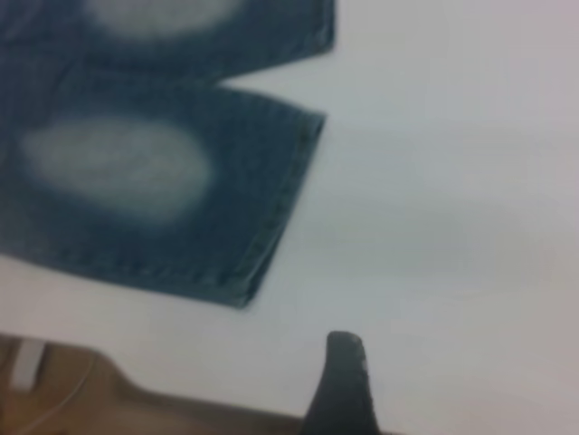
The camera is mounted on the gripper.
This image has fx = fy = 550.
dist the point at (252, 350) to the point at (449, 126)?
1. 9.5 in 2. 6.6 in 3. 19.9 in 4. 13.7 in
1.
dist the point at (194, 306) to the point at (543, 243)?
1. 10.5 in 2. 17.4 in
1.
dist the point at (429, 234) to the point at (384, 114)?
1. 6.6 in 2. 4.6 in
2.
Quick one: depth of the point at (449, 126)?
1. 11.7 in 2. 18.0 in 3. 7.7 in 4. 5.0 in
2.
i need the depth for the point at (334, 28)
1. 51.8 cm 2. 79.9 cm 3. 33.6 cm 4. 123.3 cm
1.
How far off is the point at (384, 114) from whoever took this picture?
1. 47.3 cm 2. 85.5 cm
1.
